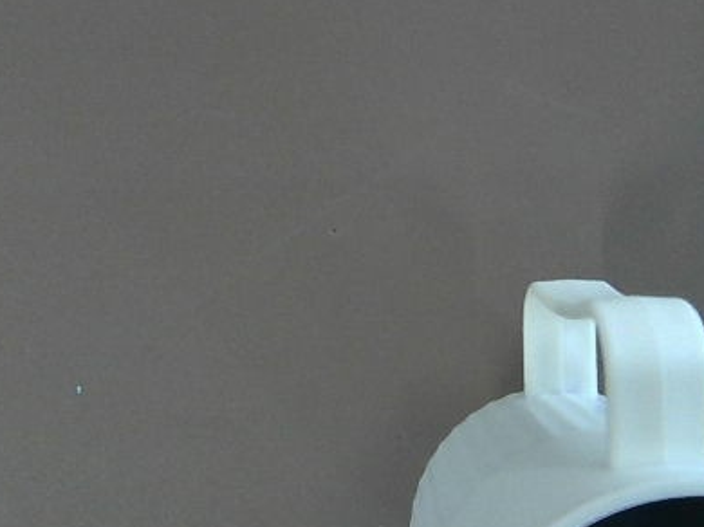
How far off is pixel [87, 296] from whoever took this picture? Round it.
~0.26 meters
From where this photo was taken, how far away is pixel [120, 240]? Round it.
~0.26 meters
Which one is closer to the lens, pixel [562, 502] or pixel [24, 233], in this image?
pixel [562, 502]
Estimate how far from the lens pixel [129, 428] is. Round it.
~0.26 meters
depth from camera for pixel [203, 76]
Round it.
~0.25 meters
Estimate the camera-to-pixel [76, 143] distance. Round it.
~0.26 meters
